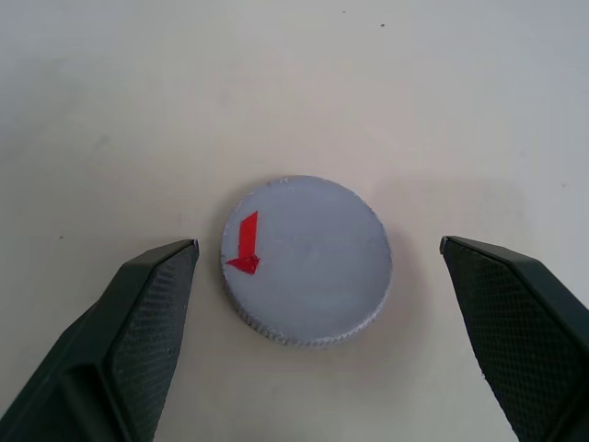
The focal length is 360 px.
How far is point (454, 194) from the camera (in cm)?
12.8
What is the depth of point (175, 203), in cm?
10.9
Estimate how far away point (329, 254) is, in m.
0.096
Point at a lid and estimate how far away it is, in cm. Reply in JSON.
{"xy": [306, 261], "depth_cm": 9.4}
